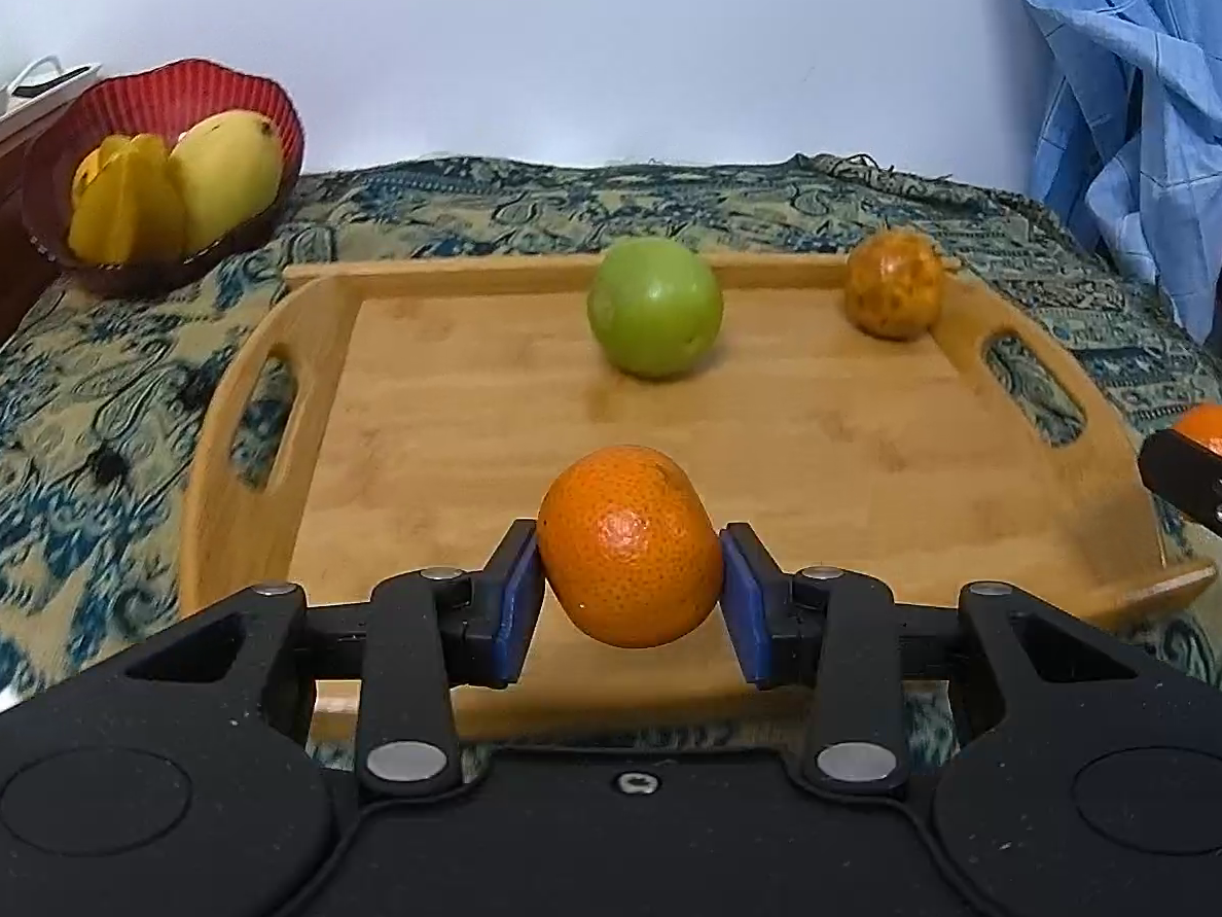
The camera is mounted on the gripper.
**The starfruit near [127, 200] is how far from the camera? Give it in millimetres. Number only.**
375

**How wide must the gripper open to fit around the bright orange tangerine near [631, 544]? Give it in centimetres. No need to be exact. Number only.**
3

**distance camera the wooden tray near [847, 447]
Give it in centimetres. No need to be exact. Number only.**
32

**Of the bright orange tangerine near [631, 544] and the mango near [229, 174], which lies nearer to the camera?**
bright orange tangerine

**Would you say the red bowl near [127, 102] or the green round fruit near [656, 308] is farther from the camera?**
red bowl

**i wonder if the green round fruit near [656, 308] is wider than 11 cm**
No.

